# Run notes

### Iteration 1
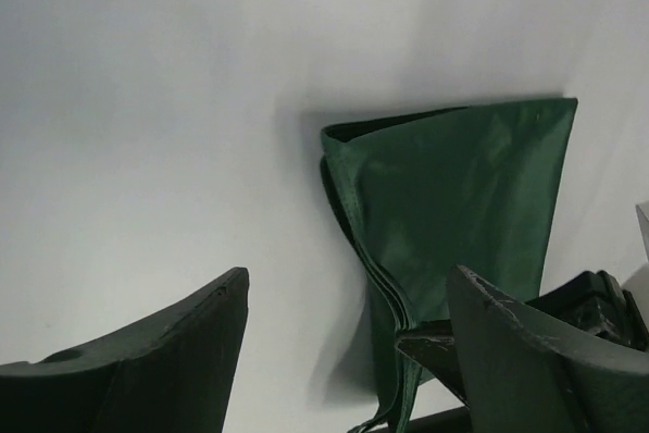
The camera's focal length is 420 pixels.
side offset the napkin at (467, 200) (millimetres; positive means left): -94

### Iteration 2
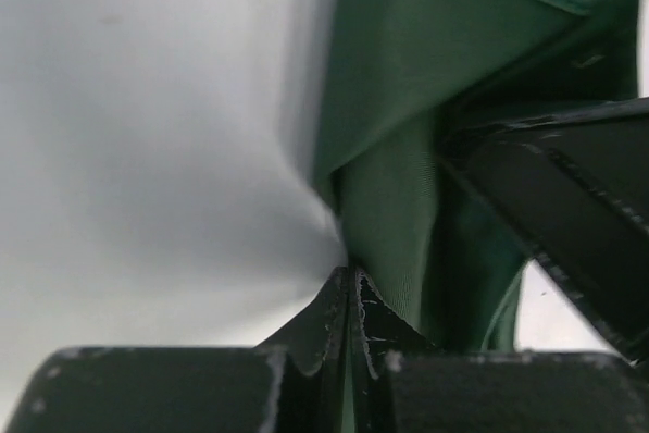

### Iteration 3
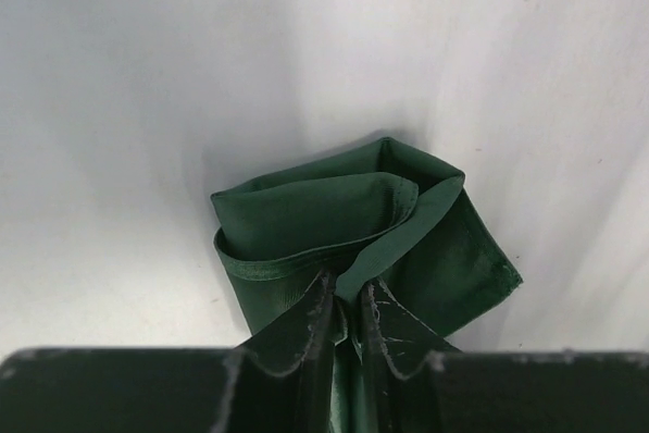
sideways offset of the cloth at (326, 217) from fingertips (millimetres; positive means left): +5
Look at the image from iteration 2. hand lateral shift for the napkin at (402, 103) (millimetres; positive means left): -18
